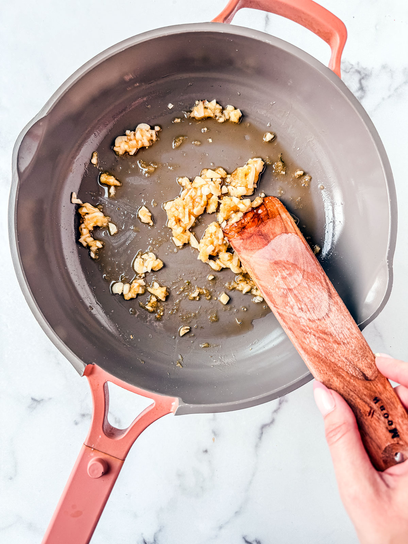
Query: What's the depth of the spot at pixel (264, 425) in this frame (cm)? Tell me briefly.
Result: I'd say 33.4 cm.
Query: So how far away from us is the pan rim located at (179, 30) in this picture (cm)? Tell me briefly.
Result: Roughly 28.3 cm from the viewpoint.
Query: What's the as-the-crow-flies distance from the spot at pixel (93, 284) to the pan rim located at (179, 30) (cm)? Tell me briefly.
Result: The distance is about 20.4 cm.
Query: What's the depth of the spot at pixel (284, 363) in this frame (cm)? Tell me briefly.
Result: Estimated at 32.2 cm.
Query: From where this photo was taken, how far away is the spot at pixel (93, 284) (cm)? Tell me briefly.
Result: Around 33.8 cm.
